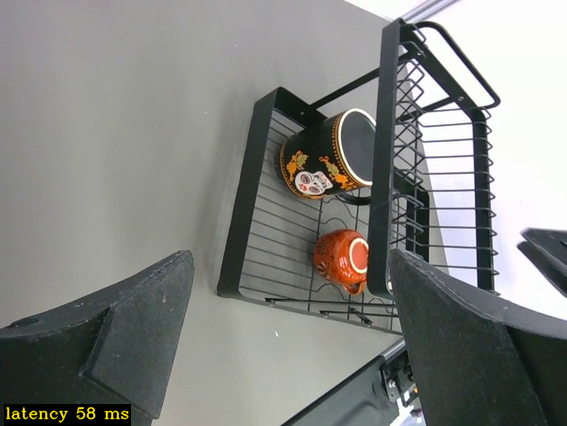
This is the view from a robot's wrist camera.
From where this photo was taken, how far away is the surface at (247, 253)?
45.1 centimetres

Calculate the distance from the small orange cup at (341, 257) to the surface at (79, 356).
42.8 centimetres

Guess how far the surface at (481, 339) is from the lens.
7.6 centimetres

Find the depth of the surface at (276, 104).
49.6 centimetres

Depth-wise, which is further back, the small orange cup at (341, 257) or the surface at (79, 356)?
the small orange cup at (341, 257)

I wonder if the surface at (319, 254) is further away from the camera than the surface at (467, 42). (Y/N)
N

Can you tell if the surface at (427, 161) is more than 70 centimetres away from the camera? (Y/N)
Y

